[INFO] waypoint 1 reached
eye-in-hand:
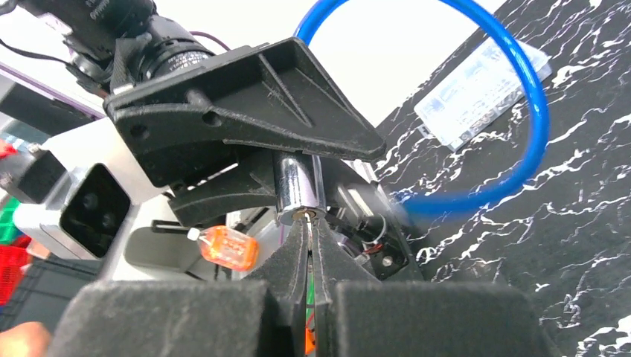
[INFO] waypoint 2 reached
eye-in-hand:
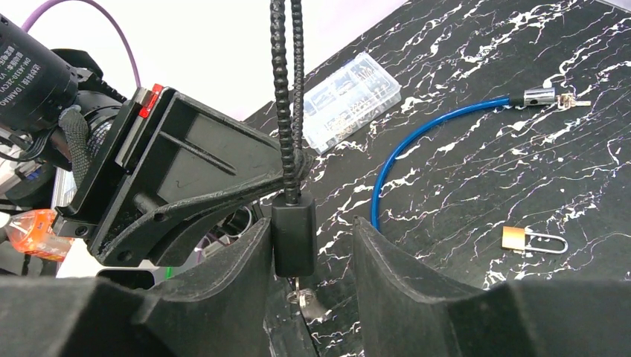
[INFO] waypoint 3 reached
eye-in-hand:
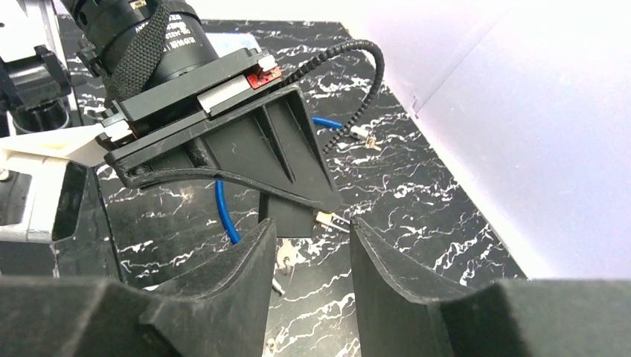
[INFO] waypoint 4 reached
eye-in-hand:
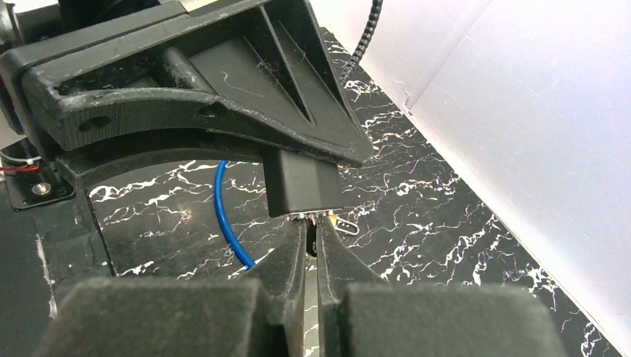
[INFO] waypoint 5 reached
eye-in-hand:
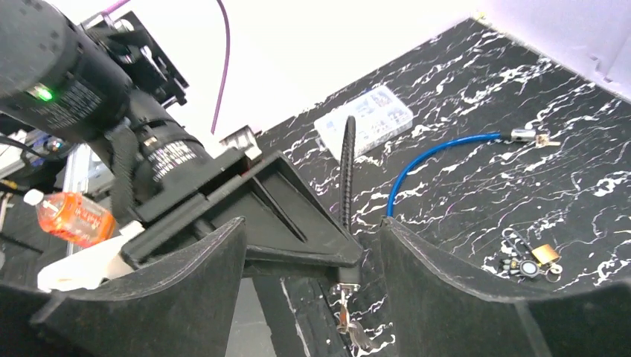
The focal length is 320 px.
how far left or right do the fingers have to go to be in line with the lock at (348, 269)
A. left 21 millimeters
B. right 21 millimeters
B.

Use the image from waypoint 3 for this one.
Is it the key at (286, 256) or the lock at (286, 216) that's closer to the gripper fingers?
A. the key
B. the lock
B.

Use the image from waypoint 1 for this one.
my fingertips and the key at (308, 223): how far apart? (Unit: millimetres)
15 millimeters

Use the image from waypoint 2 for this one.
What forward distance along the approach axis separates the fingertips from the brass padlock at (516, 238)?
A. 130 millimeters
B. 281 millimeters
A.

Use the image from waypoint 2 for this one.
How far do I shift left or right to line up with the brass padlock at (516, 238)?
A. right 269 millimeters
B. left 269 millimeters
A.

